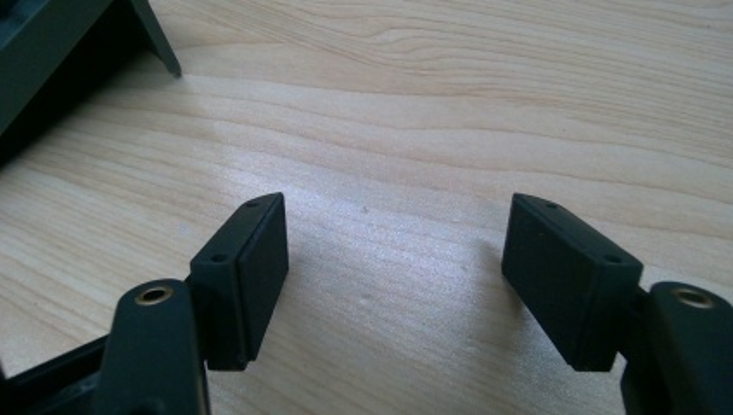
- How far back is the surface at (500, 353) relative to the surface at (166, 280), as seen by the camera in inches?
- roughly 1.3 inches
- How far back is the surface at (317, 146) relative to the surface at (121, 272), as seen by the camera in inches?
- roughly 0.8 inches
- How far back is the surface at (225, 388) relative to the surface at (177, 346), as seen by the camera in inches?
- roughly 1.6 inches
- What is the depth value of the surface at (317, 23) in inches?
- roughly 6.2 inches
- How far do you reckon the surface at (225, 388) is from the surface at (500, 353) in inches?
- roughly 2.7 inches
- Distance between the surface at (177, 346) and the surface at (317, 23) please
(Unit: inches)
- roughly 5.7 inches
